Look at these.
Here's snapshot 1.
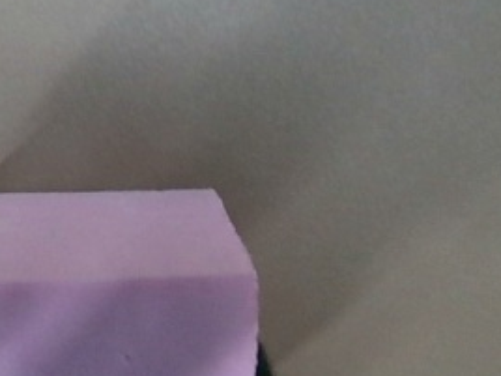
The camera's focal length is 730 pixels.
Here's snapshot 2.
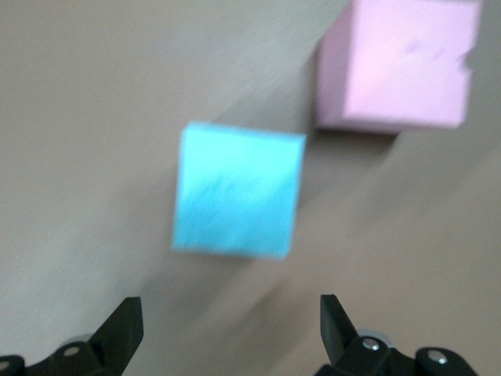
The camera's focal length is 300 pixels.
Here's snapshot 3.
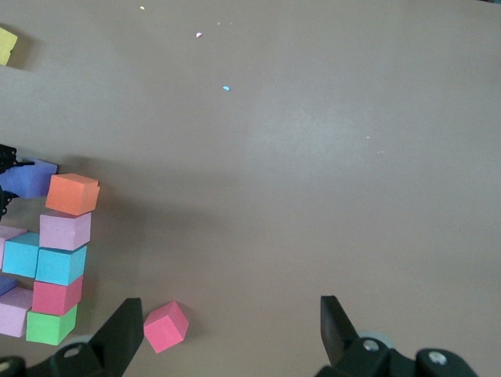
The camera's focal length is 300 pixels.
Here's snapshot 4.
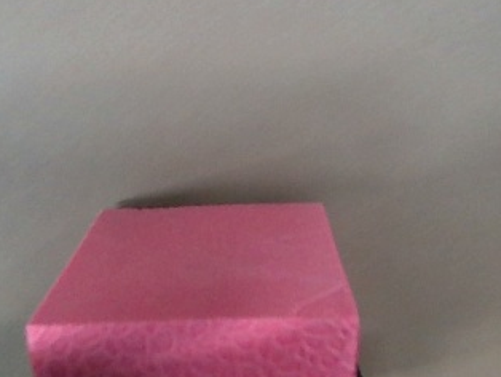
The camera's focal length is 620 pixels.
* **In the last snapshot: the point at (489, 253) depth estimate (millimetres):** 171
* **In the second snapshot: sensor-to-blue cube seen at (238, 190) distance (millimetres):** 145
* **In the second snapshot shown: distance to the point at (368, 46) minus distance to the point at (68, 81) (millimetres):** -45
